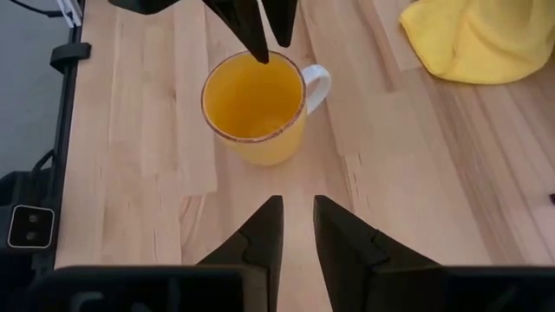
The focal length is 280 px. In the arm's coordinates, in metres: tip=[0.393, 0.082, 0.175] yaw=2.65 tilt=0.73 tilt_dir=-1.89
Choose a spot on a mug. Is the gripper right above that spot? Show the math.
Mug: pixel (257, 103)
Going straight down, the gripper lands at: (313, 241)
Offset right in the picture: about -0.051 m
Offset up in the picture: about 0.131 m
Picture right, in the arm's axes = (cos(yaw), sin(yaw)) = (cos(2.65), sin(2.65)) = (-0.882, 0.472)
Picture up, in the arm's axes = (-sin(yaw), cos(yaw)) = (-0.472, -0.882)
Move = offset right * picture right + offset up * picture up = -0.051 * (-0.882, 0.472) + 0.131 * (-0.472, -0.882) = (-0.017, -0.140) m
Goal = tip + move = (0.393, 0.082) + (-0.017, -0.140) = (0.376, -0.058) m
Length of the move = sqrt((-0.017)^2 + (-0.140)^2) = 0.141 m
Lined up (within 0.02 m)? 0.141 >= 0.02, so no
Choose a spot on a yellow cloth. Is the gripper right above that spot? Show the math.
Yellow cloth: pixel (482, 40)
Going straight down, the gripper lands at: (313, 241)
Offset right in the picture: about 0.202 m
Offset up in the picture: about 0.218 m
Picture right, in the arm's axes = (cos(yaw), sin(yaw)) = (cos(2.65), sin(2.65)) = (-0.882, 0.472)
Picture up, in the arm's axes = (-sin(yaw), cos(yaw)) = (-0.472, -0.882)
Move = offset right * picture right + offset up * picture up = 0.202 * (-0.882, 0.472) + 0.218 * (-0.472, -0.882) = (-0.281, -0.097) m
Goal = tip + move = (0.393, 0.082) + (-0.281, -0.097) = (0.112, -0.015) m
Length of the move = sqrt((-0.281)^2 + (-0.097)^2) = 0.297 m
Lined up (within 0.02 m)? 0.297 >= 0.02, so no
